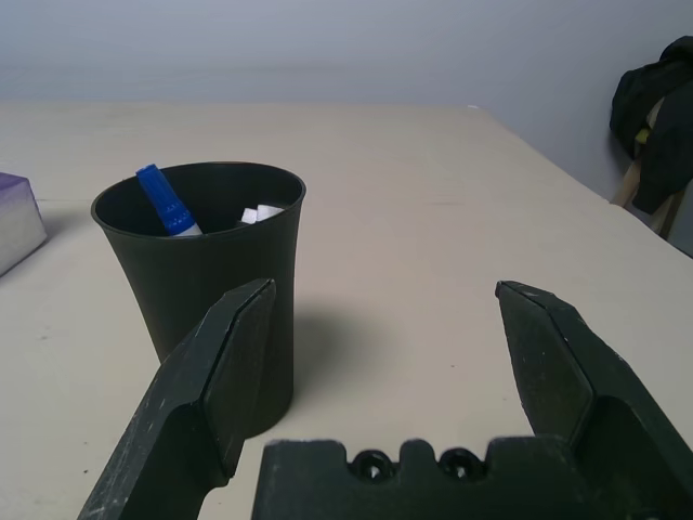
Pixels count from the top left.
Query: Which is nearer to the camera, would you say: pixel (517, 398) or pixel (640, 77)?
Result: Pixel (517, 398)
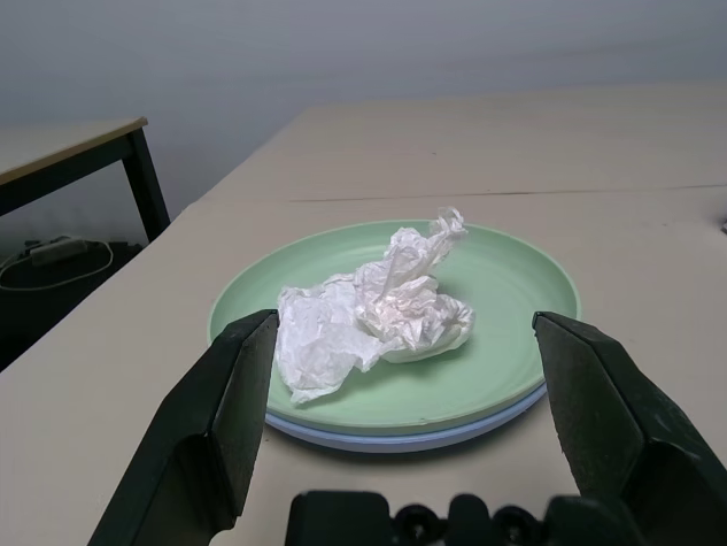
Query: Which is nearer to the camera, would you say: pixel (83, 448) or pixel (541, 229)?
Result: Pixel (83, 448)
